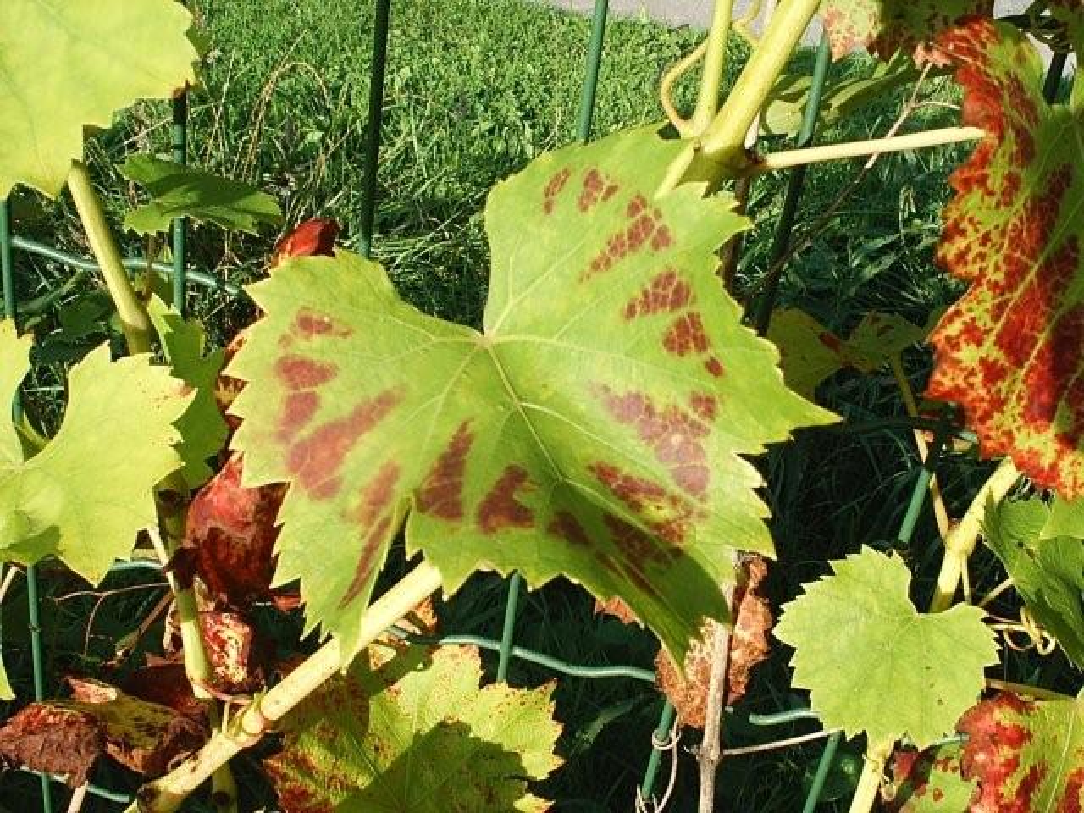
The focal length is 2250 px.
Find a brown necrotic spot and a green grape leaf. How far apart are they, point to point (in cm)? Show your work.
Brown necrotic spot: at (336, 446), depth ≈ 53.9 cm
Green grape leaf: at (527, 405), depth ≈ 55.0 cm
Gap across the image ≈ 4.7 cm
Depth gap = 55.0 - 53.9 = 1.1 cm
Straight-line distance = sqrt(gap across the image^2 + depth gap^2) = sqrt(4.7^2 + 1.1^2) = 4.8 cm
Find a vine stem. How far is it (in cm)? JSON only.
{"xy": [862, 148], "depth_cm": 56.1}
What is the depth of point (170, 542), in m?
0.676
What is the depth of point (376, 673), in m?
0.722
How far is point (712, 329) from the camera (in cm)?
54.5
